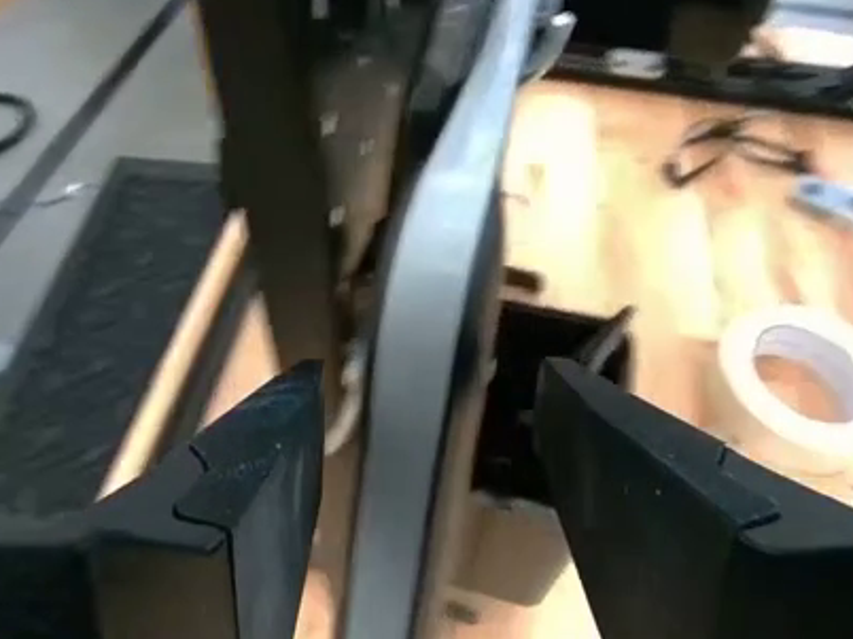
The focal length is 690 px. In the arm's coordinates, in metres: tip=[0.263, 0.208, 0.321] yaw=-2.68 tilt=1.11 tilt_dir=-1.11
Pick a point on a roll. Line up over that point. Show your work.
Roll: pixel (796, 444)
Going straight down, the gripper lands at: (444, 392)
Error right in the picture ≈ 0.252 m
Error up in the picture ≈ 0.158 m (measured in the arm's xy plane; from this camera angle, the point appears below the landing spot)
Picture right, in the arm's axes = (cos(yaw), sin(yaw)) = (cos(-2.68), sin(-2.68)) = (-0.895, -0.445)
Picture up, in the arm's axes = (-sin(yaw), cos(yaw)) = (0.445, -0.895)
Move = error right * picture right + error up * picture up = 0.252 * (-0.895, -0.445) + 0.158 * (0.445, -0.895) = (-0.155, -0.254) m
Goal = tip + move = (0.263, 0.208) + (-0.155, -0.254) = (0.108, -0.046) m
Distance to move = sqrt((-0.155)^2 + (-0.254)^2) = 0.298 m
Lined up before moving (within 0.02 m)? 0.298 >= 0.02, so no
